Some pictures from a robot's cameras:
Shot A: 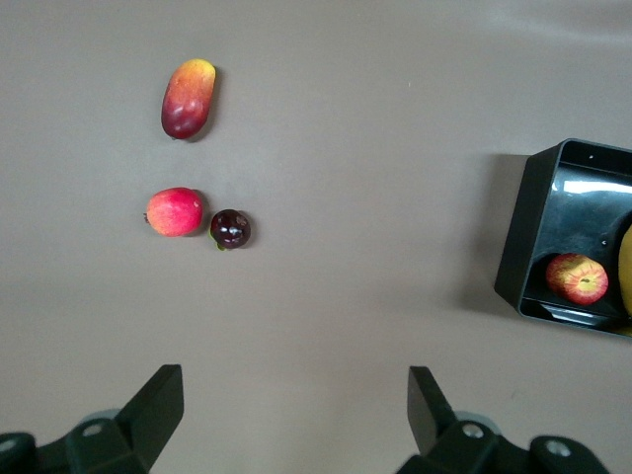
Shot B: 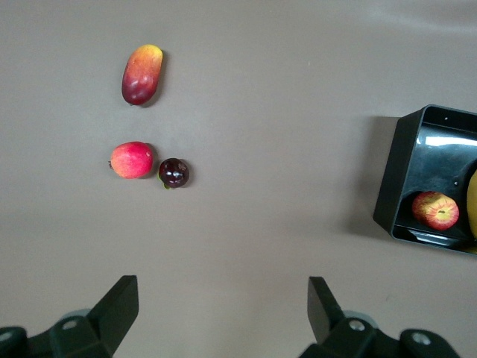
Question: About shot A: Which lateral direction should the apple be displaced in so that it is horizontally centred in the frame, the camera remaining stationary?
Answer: Left.

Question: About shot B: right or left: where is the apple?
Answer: Right.

